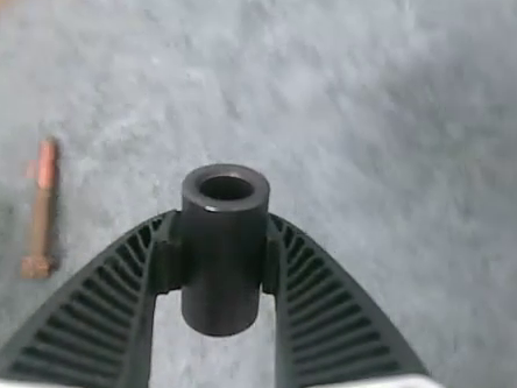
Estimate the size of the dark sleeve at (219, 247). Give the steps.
True size: about 4.2 cm
Edges: (211, 336), (228, 164)
Size in pixels = sqrt((228 - 211)^2 + (336 - 164)^2) = 173 px
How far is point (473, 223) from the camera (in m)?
0.228
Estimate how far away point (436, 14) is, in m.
0.256
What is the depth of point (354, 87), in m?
0.258
